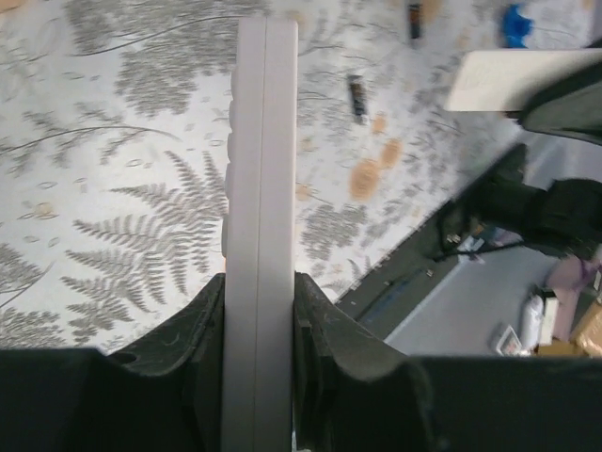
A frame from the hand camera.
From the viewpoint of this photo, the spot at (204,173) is 28.3cm away.
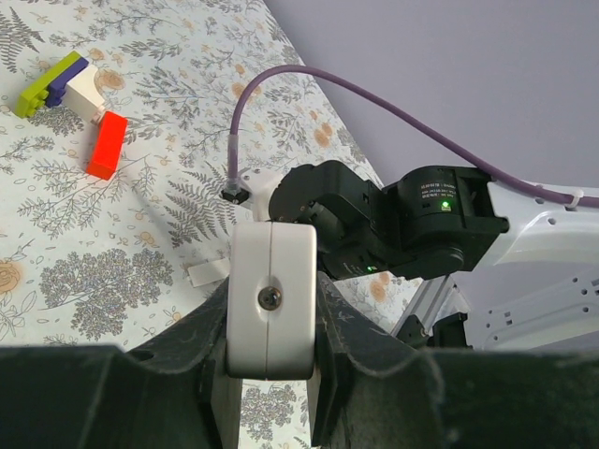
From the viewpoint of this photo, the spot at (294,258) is 9.7cm away.
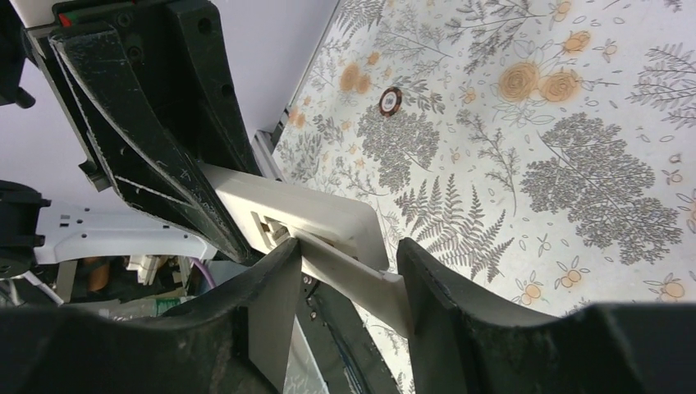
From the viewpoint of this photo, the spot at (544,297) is 30.2cm away.
